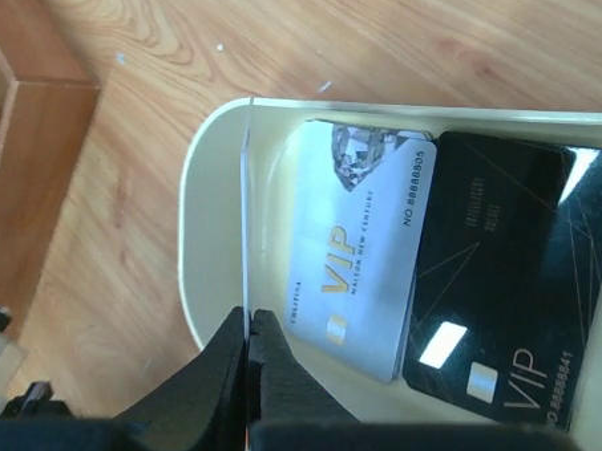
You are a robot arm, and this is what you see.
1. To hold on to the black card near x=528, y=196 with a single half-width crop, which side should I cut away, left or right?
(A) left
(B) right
(A) left
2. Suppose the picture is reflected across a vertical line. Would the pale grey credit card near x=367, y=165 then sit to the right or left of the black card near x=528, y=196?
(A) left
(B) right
(B) right
